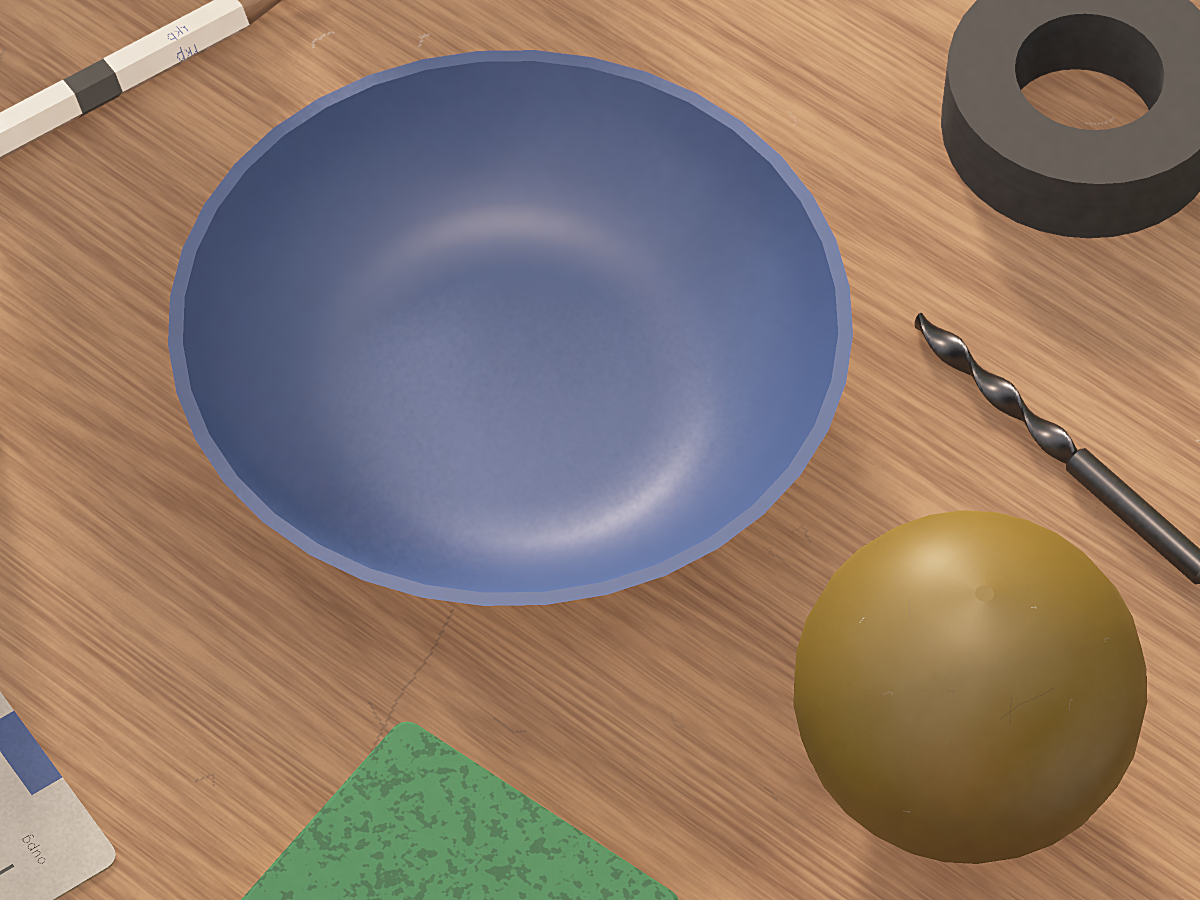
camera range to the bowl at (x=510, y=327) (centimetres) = 87
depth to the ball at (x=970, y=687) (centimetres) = 75
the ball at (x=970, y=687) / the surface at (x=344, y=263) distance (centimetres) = 19
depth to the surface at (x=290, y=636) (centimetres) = 83
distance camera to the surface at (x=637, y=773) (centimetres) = 81
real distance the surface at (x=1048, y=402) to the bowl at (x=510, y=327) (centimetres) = 11
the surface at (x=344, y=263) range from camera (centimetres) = 87
